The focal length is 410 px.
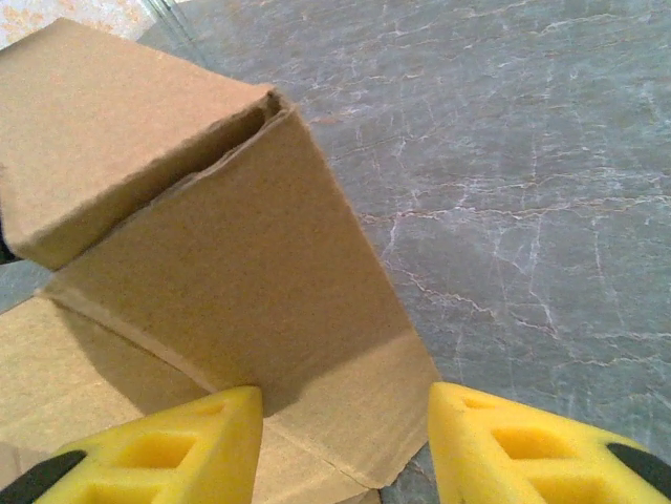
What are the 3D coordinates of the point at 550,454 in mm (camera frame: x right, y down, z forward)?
(36, 35, 68)

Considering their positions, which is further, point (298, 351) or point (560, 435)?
point (298, 351)

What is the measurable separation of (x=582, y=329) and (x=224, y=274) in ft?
0.459

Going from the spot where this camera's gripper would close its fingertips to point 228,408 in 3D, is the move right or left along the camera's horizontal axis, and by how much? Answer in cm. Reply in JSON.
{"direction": "left", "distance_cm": 2.2}

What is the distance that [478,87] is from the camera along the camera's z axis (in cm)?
25.8

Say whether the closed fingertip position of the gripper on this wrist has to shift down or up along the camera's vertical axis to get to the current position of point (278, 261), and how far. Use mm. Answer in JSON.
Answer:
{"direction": "up", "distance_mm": 32}

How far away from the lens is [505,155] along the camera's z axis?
217mm

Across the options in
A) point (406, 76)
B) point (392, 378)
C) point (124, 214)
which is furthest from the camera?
point (406, 76)

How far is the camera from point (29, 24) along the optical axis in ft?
1.878

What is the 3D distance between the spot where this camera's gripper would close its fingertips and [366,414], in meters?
0.039

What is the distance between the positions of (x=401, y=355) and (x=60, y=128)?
0.101 m

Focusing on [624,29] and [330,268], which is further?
[624,29]

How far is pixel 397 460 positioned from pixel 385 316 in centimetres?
6.9

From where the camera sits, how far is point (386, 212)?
0.229 meters

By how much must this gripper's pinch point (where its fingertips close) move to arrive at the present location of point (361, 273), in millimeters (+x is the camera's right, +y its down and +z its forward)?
(5, -29, 4)

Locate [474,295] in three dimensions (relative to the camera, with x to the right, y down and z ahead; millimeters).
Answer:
(59, 21, 180)

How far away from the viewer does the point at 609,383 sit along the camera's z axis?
0.142 meters

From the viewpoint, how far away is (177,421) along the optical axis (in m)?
0.073

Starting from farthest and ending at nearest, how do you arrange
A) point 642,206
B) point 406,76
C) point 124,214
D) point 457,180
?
point 406,76 → point 457,180 → point 642,206 → point 124,214

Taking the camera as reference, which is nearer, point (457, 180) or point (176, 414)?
point (176, 414)

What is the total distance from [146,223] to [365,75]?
0.950ft

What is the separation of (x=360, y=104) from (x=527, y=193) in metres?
0.148

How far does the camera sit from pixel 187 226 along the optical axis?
0.229ft

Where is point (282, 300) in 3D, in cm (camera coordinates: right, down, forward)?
(-1.2, 1.1, 9.0)

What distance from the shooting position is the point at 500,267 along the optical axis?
18.3cm

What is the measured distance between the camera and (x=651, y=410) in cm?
13.3

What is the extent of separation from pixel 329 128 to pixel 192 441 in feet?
0.844
